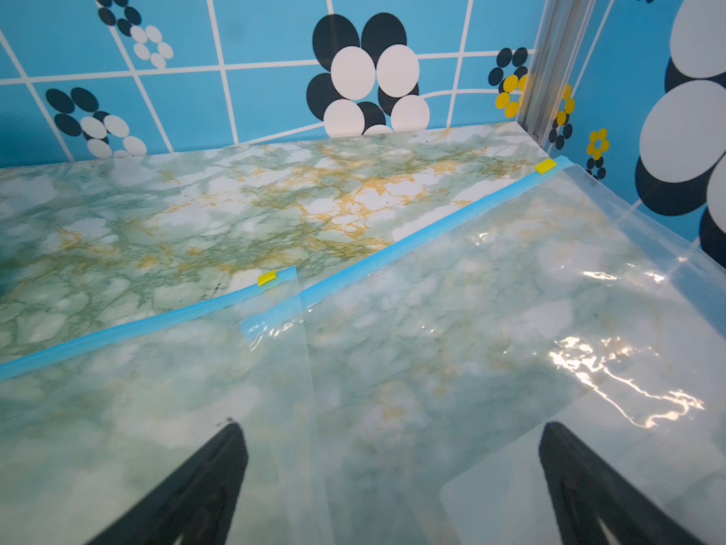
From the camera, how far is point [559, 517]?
about 0.08 m

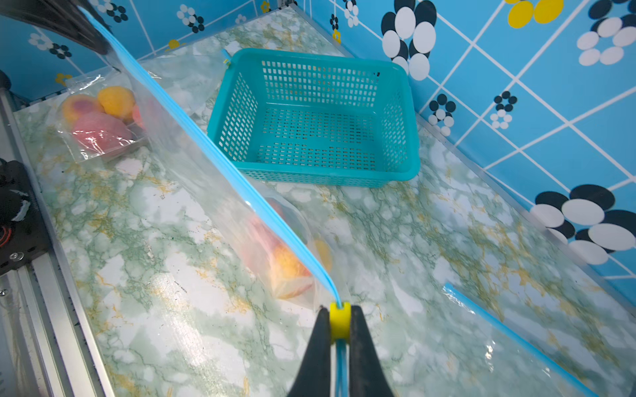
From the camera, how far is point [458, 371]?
about 0.35 m

